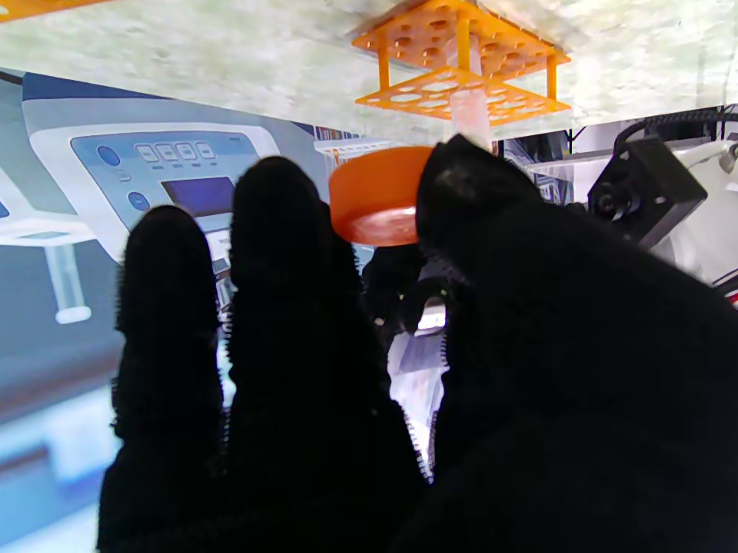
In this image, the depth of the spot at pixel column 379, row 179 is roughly 10.0 centimetres.
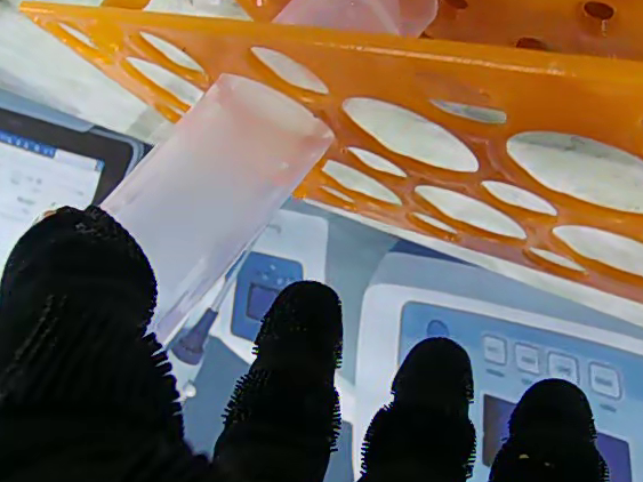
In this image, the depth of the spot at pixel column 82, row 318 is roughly 8.0 centimetres.
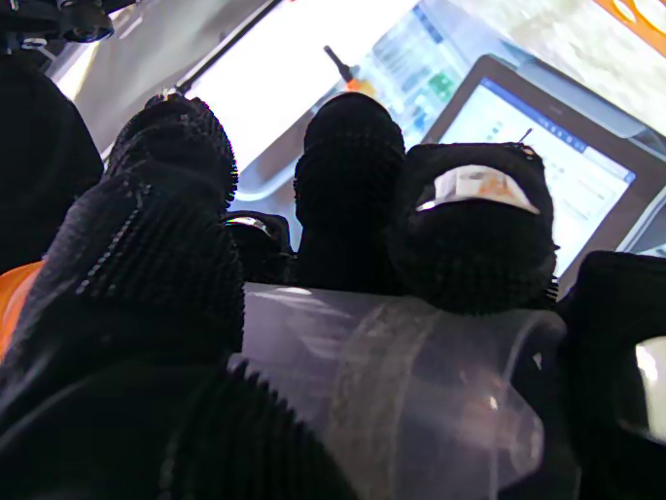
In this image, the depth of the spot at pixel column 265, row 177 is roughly 112.1 centimetres.
